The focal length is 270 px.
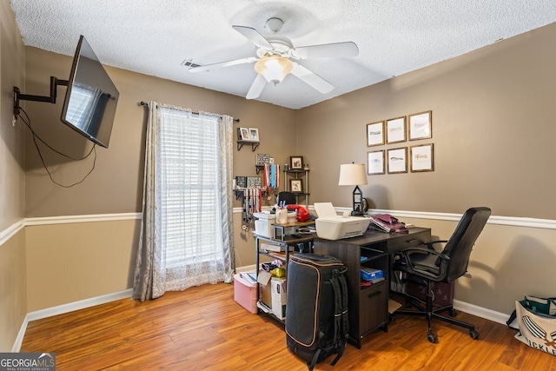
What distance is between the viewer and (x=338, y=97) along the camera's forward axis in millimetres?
3752

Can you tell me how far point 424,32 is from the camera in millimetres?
2238

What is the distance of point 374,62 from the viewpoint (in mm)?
2785

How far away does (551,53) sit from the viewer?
2.13 meters

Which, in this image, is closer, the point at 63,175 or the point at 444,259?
the point at 444,259

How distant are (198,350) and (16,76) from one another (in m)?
2.51

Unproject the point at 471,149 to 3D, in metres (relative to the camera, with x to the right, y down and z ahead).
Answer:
(1.81, -0.33, 2.53)

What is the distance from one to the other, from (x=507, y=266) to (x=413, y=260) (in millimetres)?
786

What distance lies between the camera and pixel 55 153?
99.8 inches

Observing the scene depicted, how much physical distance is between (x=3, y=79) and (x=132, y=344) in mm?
2024

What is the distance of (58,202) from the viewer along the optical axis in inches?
101

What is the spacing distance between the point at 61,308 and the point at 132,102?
7.08ft

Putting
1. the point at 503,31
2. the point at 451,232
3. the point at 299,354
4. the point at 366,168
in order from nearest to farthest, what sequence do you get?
1. the point at 299,354
2. the point at 503,31
3. the point at 451,232
4. the point at 366,168

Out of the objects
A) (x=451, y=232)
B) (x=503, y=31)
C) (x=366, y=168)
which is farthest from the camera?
(x=366, y=168)

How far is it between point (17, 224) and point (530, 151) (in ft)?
13.5

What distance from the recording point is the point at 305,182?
426 centimetres

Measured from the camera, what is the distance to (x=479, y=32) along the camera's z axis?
2.24 m

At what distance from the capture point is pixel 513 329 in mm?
2203

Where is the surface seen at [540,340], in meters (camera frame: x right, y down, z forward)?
(1.89, 1.11, 1.93)

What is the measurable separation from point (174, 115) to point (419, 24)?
103 inches

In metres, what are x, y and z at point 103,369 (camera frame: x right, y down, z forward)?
(-1.16, 1.22, 1.79)

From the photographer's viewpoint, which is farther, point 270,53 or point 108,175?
point 108,175
